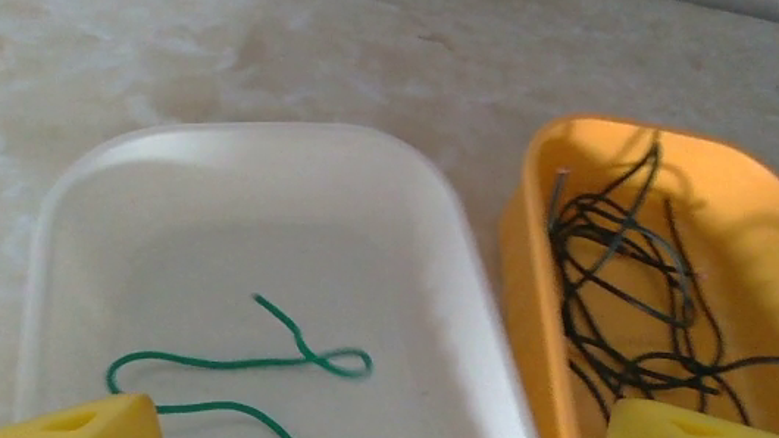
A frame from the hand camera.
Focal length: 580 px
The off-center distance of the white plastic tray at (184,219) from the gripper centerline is 3.7 in left.
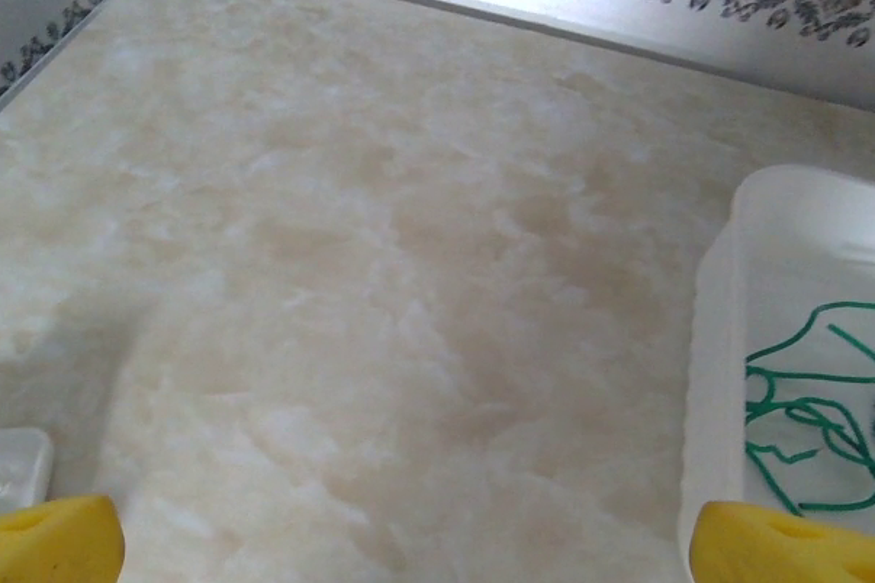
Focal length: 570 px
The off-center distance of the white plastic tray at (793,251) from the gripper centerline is 9.2 in right.
